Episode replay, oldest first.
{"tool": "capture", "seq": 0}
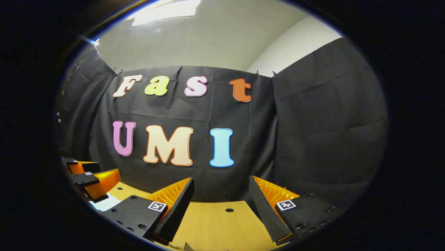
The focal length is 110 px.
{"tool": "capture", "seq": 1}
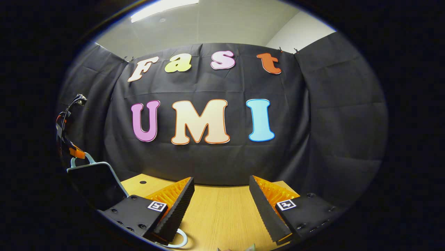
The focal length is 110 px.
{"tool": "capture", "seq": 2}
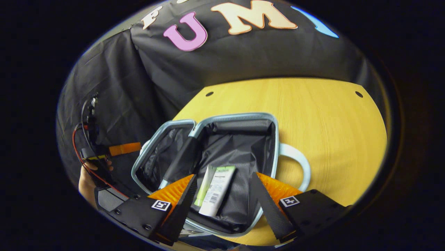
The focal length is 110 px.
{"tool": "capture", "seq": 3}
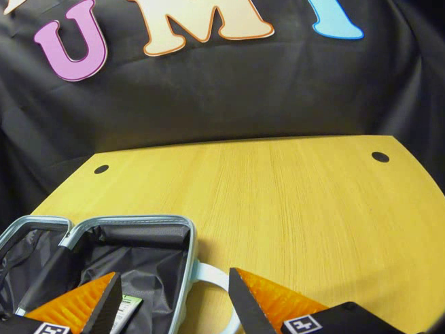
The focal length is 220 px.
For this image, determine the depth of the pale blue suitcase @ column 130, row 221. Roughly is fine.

Around 32 cm.

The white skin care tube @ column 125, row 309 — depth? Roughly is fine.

Around 22 cm.

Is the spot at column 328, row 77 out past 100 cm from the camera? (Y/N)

N.

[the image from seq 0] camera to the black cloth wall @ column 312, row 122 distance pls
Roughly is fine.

Around 57 cm.

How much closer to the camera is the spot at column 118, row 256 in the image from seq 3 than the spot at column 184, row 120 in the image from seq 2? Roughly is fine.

7 cm.

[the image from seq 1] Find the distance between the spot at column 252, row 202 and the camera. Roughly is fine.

Around 46 cm.

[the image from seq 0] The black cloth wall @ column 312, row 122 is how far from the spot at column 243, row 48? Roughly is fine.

Around 200 cm.

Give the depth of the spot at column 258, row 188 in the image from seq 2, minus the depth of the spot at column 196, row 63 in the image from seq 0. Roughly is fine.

-192 cm.

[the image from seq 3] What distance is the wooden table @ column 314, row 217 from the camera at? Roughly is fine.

Around 38 cm.

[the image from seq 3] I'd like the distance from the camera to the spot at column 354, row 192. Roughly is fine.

Around 42 cm.

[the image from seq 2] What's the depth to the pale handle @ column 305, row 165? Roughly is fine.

Around 16 cm.

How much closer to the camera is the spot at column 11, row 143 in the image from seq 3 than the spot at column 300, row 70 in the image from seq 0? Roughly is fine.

10 cm.

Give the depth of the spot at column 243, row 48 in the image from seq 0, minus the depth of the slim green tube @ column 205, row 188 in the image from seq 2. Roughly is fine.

136 cm.

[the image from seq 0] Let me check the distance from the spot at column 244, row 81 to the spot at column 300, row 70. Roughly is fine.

Around 57 cm.

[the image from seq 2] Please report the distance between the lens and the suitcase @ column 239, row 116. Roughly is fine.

Around 29 cm.

